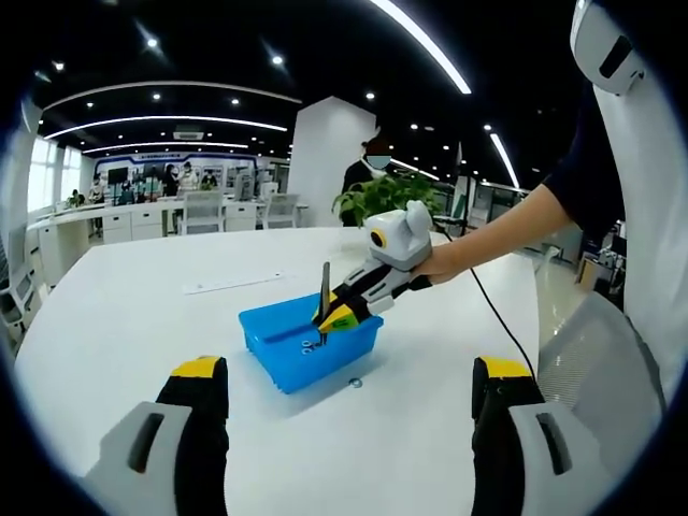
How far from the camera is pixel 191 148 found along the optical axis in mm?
4401

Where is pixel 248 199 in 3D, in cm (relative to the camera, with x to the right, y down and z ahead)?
(-156.1, -93.2, 322.2)

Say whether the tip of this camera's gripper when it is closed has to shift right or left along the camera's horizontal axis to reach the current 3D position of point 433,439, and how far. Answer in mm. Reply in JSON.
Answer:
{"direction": "right", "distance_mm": 84}

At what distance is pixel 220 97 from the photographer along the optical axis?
9.775ft

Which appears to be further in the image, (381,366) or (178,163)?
(178,163)

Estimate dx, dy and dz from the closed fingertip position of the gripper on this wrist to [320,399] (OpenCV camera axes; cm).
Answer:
(-3.4, 9.7, 10.1)

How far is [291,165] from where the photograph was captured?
12.351ft

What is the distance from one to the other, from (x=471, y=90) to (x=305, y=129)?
272.0cm

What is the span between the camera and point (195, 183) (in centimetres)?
418.9

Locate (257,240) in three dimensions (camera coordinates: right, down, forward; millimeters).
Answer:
(-375, -77, 878)

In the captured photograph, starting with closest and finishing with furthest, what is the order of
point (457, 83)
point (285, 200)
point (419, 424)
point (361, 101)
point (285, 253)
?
point (419, 424) < point (285, 253) < point (457, 83) < point (285, 200) < point (361, 101)

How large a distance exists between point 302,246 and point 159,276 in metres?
0.535

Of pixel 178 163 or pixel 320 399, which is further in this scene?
pixel 178 163

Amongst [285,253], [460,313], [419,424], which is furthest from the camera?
[285,253]

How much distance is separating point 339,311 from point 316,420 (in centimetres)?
13.6

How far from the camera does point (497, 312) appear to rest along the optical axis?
46.4 centimetres

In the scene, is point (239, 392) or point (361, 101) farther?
point (361, 101)

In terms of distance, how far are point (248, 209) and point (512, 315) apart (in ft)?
8.942

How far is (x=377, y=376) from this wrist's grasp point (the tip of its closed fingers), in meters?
0.177

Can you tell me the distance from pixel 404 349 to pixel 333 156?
3.445m

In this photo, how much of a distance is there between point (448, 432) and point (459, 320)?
0.287 metres

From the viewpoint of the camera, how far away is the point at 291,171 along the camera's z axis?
3760 mm

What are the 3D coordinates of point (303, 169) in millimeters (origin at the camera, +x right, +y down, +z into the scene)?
(-751, -1497, 3530)

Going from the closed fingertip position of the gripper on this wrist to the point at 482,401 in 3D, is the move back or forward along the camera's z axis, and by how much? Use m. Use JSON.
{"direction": "back", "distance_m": 0.047}

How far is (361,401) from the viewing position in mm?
220

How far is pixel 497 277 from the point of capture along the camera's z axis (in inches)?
29.78

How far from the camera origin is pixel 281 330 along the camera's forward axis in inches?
12.57
